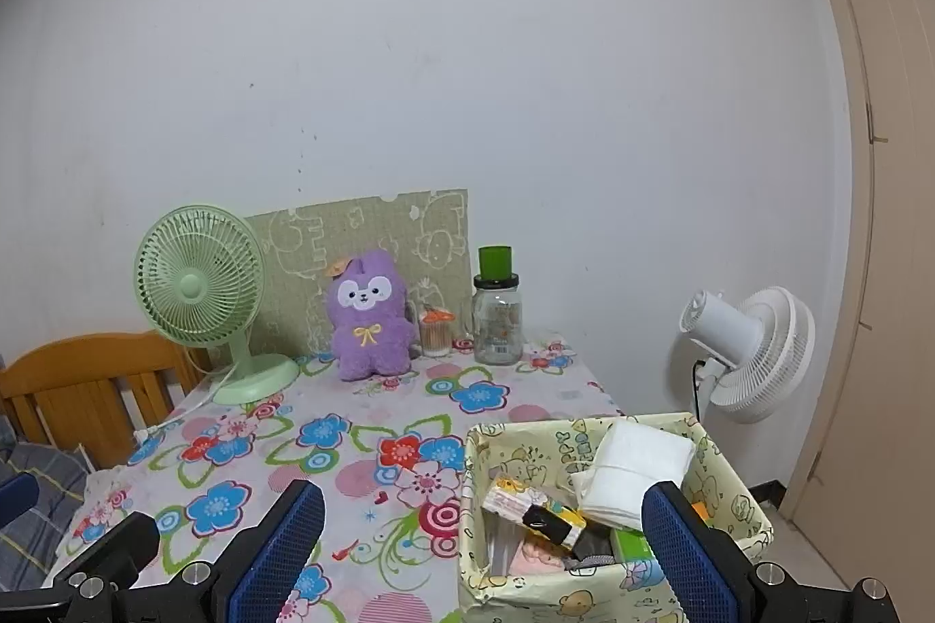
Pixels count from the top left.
If this photo is mirrored horizontally, which side of the purple plush toy will the green desk fan at pixel [200, 276] be on, left or right? Right
Would rotating the camera to the right push the white fan at pixel [758, 344] further from the centre of view? No
If the purple plush toy were turned to face the white fan at pixel [758, 344], would it be facing to the left or right in the photo? Right
Which border of the frame, left or right, lies furthest from the green desk fan at pixel [200, 276]? Right
